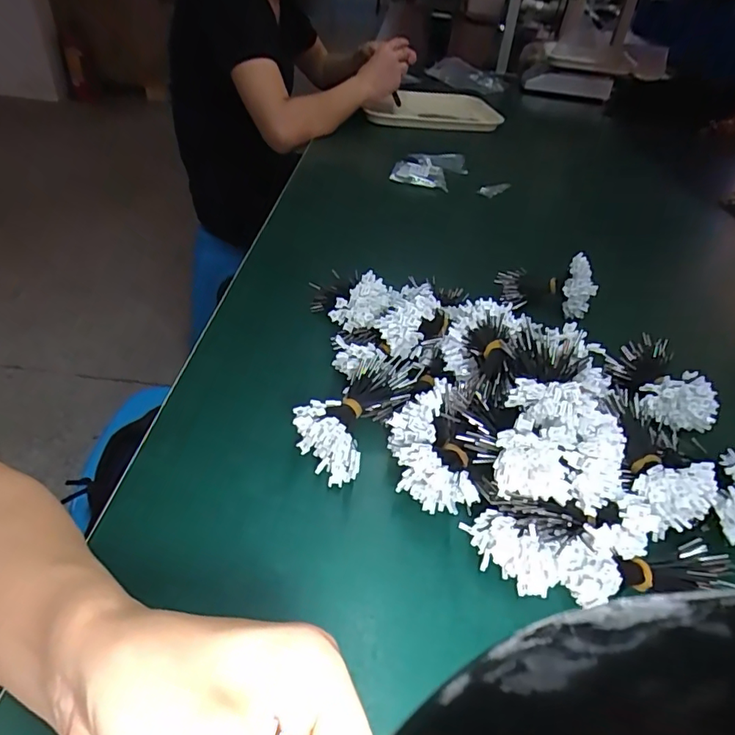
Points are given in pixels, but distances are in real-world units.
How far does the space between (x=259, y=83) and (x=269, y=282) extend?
525 mm

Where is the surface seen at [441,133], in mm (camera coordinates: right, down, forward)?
(148, -470, 1019)

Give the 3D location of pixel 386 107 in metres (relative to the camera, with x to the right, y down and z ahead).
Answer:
(0.039, -0.540, 1.054)

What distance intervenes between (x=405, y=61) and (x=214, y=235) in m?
0.540

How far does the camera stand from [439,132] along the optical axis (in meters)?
1.021

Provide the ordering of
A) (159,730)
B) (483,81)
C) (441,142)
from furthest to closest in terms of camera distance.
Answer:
(483,81) → (441,142) → (159,730)

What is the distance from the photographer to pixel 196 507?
12.42 inches

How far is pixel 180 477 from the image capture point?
329 mm

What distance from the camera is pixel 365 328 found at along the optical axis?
432 mm

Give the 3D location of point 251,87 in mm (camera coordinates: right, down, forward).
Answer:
(-201, -488, 885)

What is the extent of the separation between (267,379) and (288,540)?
0.147 m

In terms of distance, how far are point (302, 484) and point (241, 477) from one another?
0.041 metres

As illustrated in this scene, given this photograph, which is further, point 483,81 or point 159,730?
point 483,81

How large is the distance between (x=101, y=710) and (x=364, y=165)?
0.902 m

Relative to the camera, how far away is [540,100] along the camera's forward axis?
1.463 metres

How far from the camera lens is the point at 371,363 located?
38.3cm

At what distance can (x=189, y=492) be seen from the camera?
32.1cm

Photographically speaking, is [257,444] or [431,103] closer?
[257,444]

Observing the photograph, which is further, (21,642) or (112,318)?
(112,318)

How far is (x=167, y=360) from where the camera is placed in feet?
5.305

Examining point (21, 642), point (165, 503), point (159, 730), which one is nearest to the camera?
point (159, 730)

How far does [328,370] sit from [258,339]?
0.079 m

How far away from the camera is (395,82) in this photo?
40.64 inches
